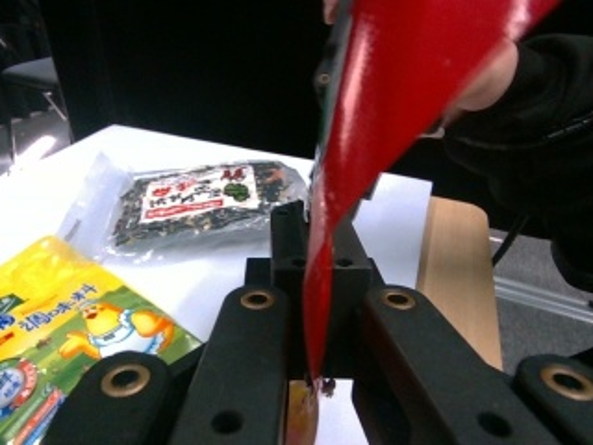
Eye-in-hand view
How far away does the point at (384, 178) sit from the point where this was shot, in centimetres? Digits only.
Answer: 53.2
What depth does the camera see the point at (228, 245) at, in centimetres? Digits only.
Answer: 39.3
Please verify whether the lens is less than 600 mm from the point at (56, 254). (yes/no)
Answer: Yes
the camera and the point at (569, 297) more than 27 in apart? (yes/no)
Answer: Yes
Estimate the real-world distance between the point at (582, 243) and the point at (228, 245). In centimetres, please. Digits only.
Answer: 31.2
